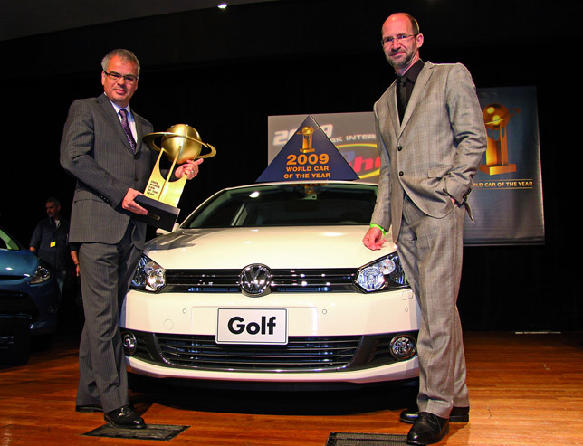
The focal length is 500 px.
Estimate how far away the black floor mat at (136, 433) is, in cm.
173.9
